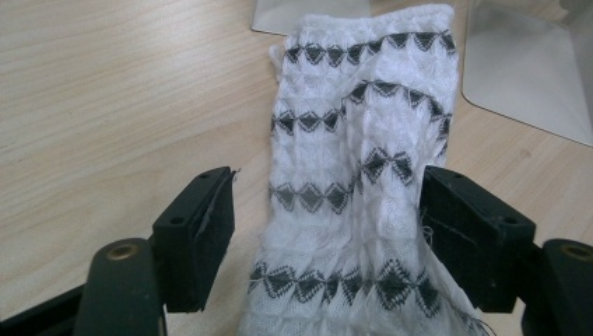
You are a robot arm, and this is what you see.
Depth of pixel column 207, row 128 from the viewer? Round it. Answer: 15 cm
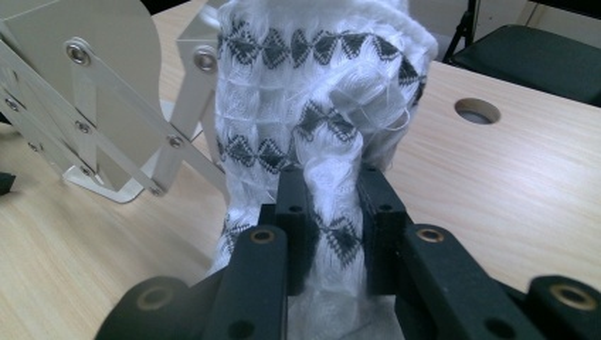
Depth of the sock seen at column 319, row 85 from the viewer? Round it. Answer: 9 cm
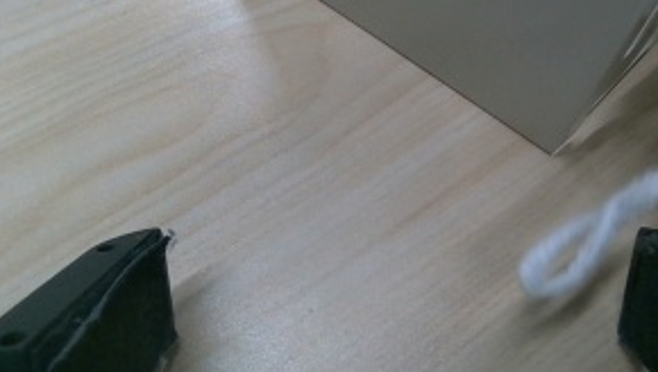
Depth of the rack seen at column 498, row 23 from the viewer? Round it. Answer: 11 cm
